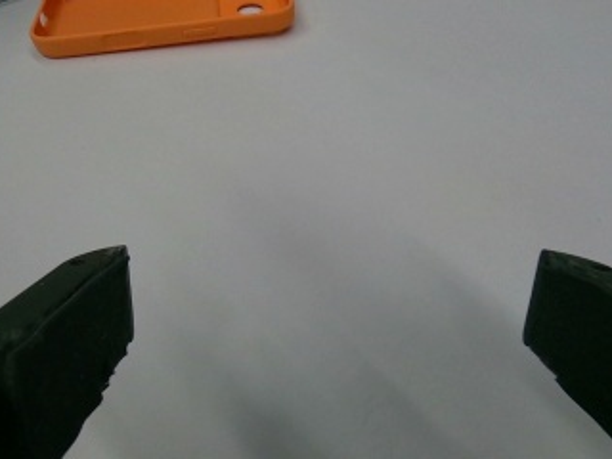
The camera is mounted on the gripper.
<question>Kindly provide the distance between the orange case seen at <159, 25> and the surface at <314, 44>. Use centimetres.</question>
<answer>About 9 centimeters.</answer>
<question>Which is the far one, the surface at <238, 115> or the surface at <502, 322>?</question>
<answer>My answer is the surface at <238, 115>.</answer>
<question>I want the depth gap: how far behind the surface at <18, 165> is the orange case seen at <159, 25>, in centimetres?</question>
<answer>Depth difference is 5 centimeters.</answer>
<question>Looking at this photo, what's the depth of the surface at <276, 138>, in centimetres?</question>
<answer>The camera is 20 centimeters from the surface at <276, 138>.</answer>
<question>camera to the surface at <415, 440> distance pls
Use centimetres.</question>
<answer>Maybe 12 centimeters.</answer>
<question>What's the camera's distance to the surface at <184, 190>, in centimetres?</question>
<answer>18 centimeters.</answer>
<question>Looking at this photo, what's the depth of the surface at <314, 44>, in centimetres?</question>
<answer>24 centimeters or so.</answer>
